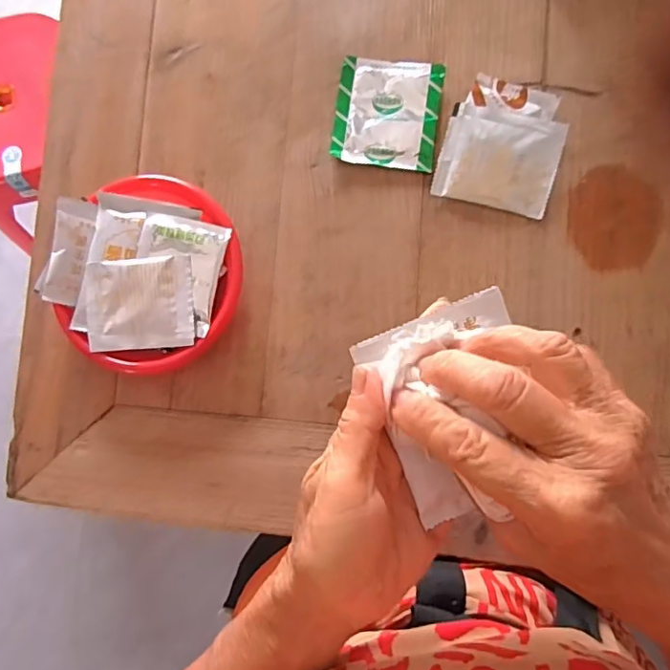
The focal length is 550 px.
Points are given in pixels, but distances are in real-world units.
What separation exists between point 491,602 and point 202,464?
0.213 metres

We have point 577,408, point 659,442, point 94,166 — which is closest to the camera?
point 577,408

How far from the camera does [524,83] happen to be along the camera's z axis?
0.416m

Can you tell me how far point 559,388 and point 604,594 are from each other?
80 mm

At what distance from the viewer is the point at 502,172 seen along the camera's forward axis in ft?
1.308

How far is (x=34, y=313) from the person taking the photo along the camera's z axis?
0.410 metres

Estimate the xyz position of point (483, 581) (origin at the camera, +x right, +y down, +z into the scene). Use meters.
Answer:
(0.094, 0.160, 0.355)

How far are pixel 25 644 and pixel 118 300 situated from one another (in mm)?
1248

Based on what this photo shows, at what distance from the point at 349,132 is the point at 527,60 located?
133 mm

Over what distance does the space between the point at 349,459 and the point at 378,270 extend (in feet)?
0.652

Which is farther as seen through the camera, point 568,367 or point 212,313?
point 212,313

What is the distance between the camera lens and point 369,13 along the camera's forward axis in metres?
0.433

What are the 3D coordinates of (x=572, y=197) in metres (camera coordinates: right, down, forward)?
(0.162, -0.094, 0.403)

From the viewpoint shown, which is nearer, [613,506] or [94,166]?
[613,506]

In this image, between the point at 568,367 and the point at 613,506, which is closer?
the point at 613,506

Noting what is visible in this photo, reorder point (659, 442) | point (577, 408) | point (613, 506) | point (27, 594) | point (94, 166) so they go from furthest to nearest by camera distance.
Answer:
1. point (27, 594)
2. point (94, 166)
3. point (659, 442)
4. point (577, 408)
5. point (613, 506)

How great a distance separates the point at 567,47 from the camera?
0.417 metres

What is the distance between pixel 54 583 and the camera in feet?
3.950

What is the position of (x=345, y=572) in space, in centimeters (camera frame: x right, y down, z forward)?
(0.4, 10.3, 23.2)

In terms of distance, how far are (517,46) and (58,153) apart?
35.7 centimetres

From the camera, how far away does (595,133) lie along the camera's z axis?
410 millimetres

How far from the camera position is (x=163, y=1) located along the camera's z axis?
0.441 metres

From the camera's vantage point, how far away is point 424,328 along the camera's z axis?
0.257m
